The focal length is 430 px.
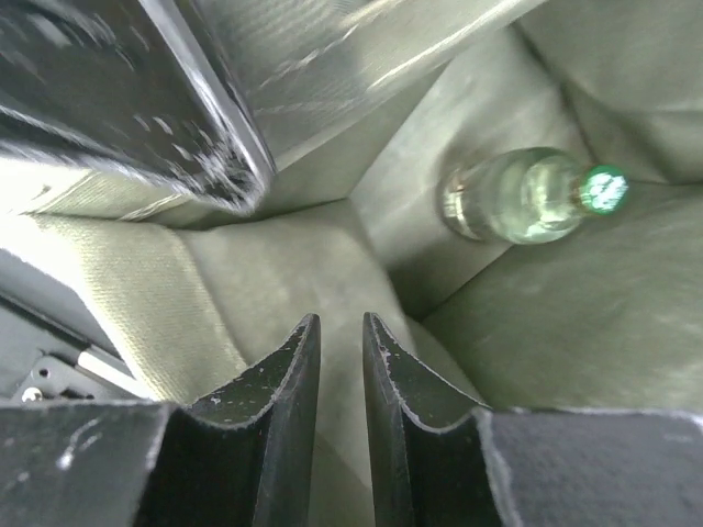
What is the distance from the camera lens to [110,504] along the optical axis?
0.096 ft

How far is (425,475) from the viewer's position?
0.167ft

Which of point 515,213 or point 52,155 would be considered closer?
point 52,155

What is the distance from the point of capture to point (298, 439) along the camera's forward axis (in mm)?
85

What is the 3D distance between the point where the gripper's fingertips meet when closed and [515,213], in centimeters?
17.8

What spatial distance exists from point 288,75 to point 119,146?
50 mm

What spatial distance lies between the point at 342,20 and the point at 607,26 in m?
0.217

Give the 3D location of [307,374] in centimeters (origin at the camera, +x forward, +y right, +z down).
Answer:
(10.4, -1.1, 2.6)

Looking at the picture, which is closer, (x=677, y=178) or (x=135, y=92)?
(x=135, y=92)

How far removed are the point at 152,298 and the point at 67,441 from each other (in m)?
0.106

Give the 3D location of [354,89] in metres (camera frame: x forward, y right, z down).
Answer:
(0.125, 0.001, -0.052)

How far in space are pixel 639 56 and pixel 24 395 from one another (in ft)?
1.588

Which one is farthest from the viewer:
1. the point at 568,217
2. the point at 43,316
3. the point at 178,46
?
the point at 43,316

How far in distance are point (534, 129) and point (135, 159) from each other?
1.235 feet

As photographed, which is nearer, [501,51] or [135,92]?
[135,92]

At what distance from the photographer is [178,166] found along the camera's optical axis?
0.254 ft

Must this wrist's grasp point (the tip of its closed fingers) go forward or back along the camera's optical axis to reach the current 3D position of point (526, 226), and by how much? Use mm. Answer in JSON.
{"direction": "forward", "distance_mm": 125}

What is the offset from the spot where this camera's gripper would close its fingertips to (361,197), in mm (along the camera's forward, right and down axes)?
(220, 13, -80)

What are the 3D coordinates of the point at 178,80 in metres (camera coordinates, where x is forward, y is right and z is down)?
(0.065, -0.026, -0.028)

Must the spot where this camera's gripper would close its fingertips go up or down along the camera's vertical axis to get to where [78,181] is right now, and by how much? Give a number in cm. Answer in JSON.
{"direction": "up", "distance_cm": 4.3}

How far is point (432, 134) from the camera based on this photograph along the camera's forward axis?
369 mm

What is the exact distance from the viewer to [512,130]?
37.6cm

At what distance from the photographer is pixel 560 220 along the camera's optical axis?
255 millimetres

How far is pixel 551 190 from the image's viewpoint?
252 millimetres

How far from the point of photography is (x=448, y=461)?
44 millimetres

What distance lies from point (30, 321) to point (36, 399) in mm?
63

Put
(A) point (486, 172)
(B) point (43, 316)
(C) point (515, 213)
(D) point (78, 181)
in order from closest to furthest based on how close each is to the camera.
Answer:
(D) point (78, 181) < (C) point (515, 213) < (A) point (486, 172) < (B) point (43, 316)
